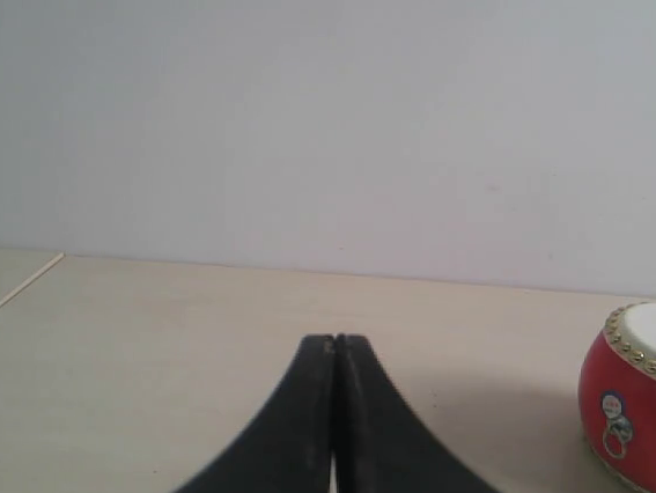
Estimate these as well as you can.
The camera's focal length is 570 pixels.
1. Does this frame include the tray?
No.
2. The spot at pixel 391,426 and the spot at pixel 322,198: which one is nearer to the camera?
spot at pixel 391,426
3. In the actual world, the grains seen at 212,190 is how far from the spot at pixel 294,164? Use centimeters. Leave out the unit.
Can't see any grains.
